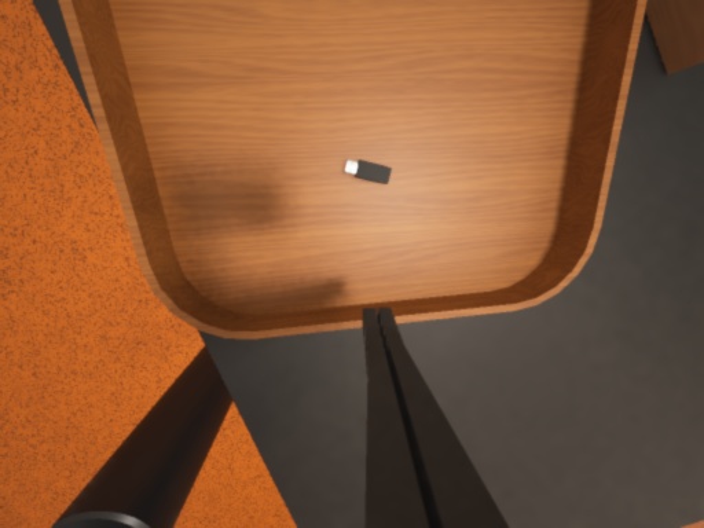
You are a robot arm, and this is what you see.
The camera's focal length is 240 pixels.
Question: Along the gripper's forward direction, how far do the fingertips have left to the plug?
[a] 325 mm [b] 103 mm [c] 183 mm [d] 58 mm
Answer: d

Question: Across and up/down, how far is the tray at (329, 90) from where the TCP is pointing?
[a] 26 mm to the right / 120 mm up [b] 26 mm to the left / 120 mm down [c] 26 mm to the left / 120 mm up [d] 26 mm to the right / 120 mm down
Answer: c

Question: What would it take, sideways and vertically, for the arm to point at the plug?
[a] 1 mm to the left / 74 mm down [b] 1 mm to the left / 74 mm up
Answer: b

